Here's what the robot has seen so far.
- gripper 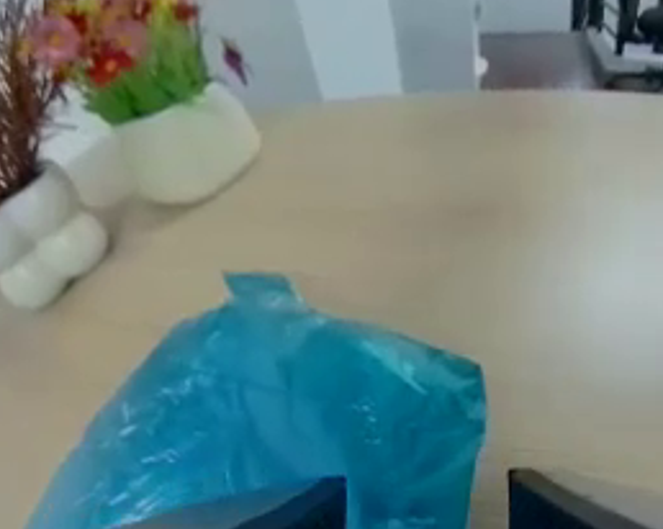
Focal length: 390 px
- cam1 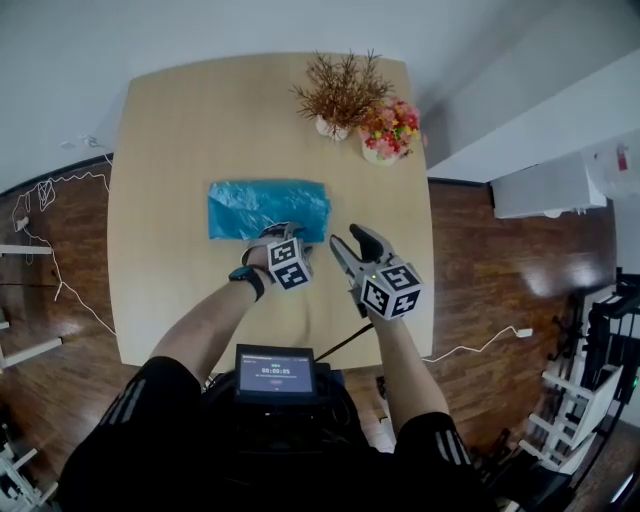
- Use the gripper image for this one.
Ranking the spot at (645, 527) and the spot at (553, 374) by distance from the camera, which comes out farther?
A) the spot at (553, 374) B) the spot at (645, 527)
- A
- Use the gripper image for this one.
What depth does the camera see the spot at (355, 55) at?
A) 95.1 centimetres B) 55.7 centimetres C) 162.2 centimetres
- A
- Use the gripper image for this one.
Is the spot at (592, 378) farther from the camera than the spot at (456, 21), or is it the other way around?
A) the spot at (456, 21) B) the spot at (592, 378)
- A
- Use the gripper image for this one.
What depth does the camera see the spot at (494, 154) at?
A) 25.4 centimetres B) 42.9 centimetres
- A
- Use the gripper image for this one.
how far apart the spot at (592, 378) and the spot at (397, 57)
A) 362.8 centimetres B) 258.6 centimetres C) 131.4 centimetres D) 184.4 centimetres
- C
